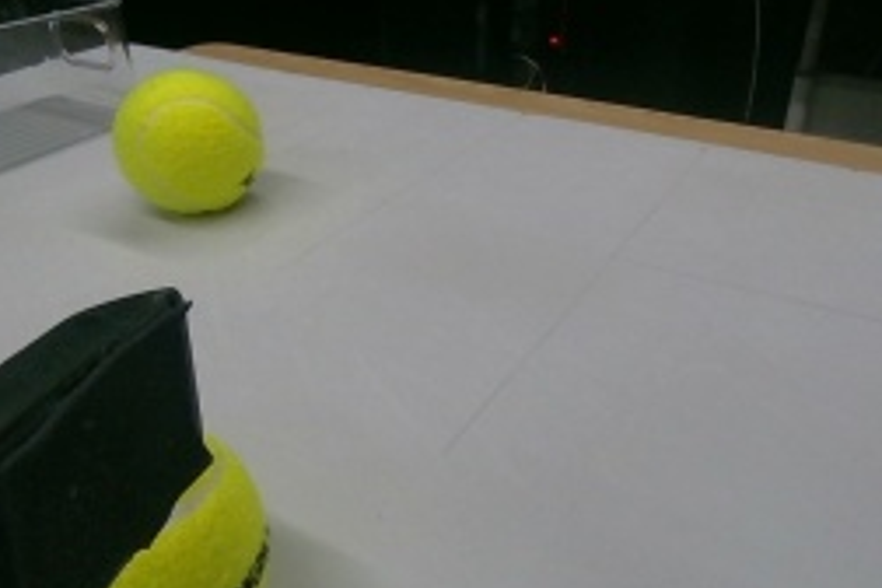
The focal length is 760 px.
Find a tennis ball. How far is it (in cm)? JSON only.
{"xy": [183, 127], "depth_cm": 32.8}
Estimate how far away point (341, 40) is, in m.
1.53
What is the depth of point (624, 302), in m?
0.30
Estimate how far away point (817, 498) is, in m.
0.21
